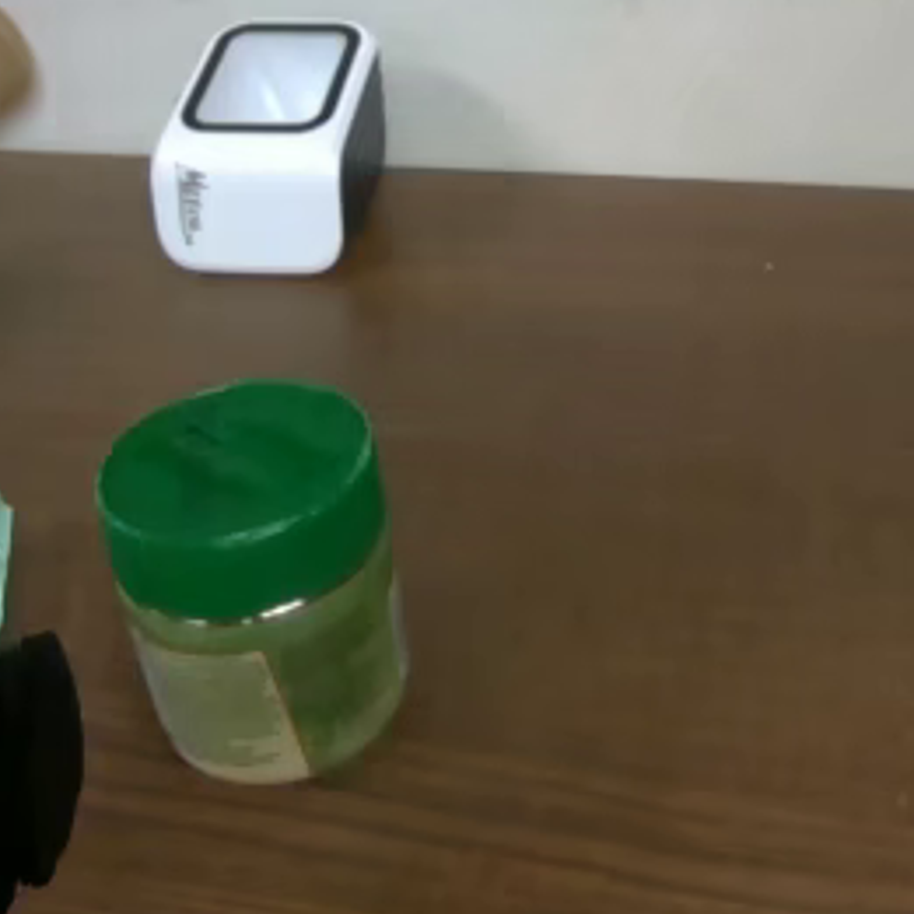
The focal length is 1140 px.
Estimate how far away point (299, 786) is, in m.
0.292
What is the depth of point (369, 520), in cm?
27.0
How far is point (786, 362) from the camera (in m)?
0.468
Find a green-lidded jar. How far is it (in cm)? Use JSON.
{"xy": [239, 492], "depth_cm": 26.0}
